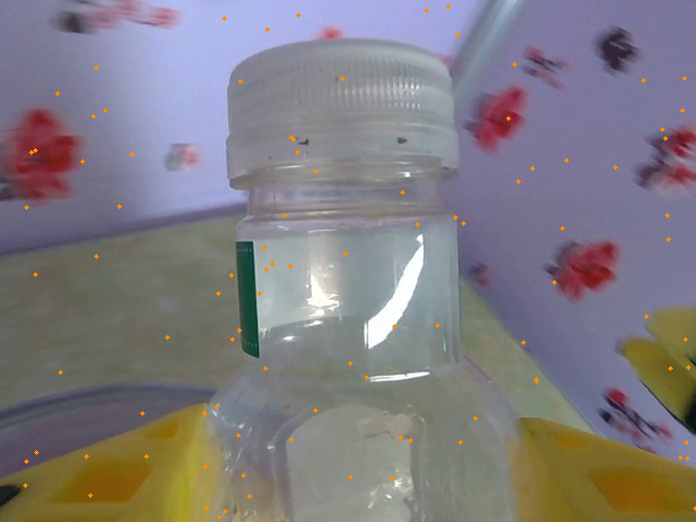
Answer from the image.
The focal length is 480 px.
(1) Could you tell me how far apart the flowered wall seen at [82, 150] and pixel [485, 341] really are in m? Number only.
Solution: 0.593
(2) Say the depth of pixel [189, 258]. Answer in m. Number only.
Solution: 0.628
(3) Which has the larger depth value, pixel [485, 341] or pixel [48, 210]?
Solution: pixel [485, 341]
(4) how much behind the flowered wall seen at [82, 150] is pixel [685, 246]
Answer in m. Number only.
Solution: 0.108
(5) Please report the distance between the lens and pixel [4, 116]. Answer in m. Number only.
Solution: 0.446
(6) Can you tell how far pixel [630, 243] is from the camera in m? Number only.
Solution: 0.676
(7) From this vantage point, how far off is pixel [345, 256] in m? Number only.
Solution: 0.092
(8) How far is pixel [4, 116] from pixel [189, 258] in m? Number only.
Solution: 0.249
